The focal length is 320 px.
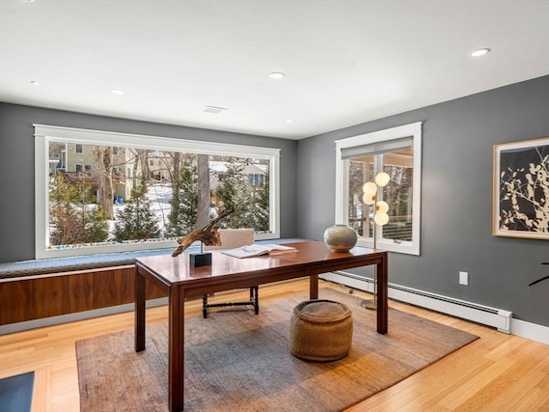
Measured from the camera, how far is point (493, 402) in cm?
193

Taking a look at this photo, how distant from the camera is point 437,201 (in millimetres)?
3562

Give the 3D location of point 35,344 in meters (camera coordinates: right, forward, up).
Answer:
(-2.06, 2.88, -1.20)

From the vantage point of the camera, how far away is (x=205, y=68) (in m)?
2.69

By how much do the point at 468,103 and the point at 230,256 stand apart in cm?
285

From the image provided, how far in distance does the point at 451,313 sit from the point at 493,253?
78 centimetres

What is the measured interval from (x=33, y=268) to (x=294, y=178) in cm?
384

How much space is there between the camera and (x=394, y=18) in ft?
6.30

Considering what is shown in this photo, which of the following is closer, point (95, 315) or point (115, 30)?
point (115, 30)

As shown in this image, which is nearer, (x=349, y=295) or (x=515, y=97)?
(x=515, y=97)

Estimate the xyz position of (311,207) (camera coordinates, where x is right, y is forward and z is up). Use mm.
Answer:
(622, 5437, -33)

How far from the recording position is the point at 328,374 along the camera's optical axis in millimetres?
2251

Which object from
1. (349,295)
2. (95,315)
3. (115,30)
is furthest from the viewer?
(349,295)

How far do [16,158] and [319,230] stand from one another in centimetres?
398

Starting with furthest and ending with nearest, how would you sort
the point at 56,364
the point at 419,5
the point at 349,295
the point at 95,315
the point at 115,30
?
the point at 349,295 → the point at 95,315 → the point at 56,364 → the point at 115,30 → the point at 419,5

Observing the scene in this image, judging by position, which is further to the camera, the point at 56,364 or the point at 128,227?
the point at 128,227

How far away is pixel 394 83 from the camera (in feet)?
9.76

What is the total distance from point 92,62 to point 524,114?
146 inches

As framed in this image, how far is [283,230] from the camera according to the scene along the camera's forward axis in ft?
18.5

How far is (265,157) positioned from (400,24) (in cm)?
361

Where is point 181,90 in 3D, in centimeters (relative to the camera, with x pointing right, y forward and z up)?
(-90, 319, 112)

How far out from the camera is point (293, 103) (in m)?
3.60

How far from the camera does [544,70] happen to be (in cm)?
263
